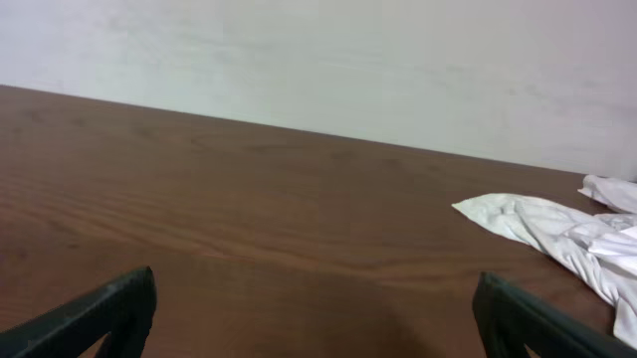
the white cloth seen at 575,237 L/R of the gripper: right
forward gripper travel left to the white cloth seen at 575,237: 25 centimeters
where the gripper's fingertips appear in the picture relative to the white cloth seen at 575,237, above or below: below
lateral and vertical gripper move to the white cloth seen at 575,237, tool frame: 31 centimeters to the right / 15 centimeters down
